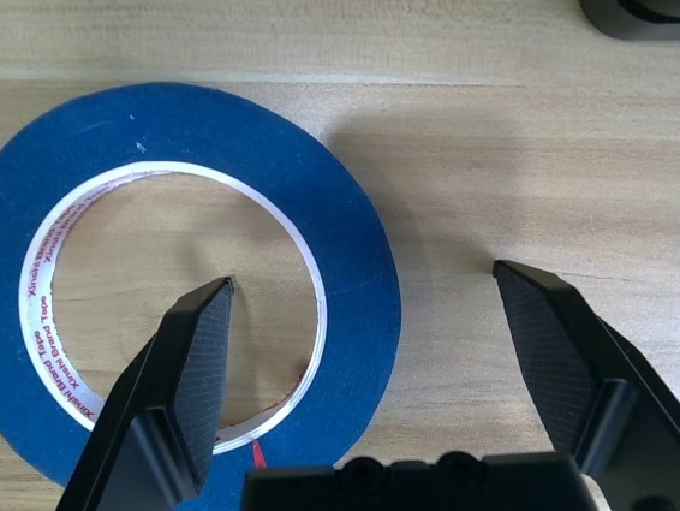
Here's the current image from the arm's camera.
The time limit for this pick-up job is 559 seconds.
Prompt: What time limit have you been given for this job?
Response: 559 seconds

Prompt: quick q: the spot at pixel (96, 458) farther from cam than the tape roll at (200, 119)?
Response: No.

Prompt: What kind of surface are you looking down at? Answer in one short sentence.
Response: It is a light-coloured surface with a wood-grain look.

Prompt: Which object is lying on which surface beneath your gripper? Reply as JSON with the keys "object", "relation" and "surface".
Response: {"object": "roll of blue tape", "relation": "on", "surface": "light wood-grain surface"}

Prompt: How much distance lies between the spot at pixel (321, 381) and the tape roll at (200, 119), point to point? I need it in inches.
Response: ~3.3 inches.

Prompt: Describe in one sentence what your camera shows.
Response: A roll of blue tape with a white core lies flat on a light wood-grain surface, with two black gripper fingers in the foreground and part of a dark object in the top right corner.

Prompt: How far does the spot at pixel (347, 238) lie from the point of view of this shot? I need it in inches.
Response: ~5.3 inches.

